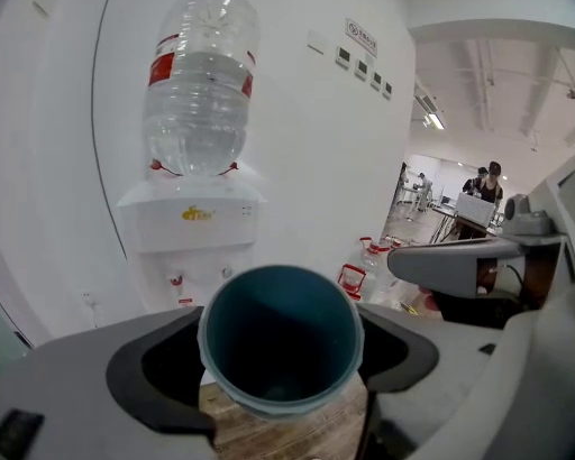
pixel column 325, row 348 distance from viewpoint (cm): 9.1
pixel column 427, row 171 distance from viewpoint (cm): 517.0
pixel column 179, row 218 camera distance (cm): 28.0
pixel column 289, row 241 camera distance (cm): 84.1
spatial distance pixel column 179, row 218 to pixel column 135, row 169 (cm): 31.4
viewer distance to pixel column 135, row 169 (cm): 38.0
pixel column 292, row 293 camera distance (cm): 10.1
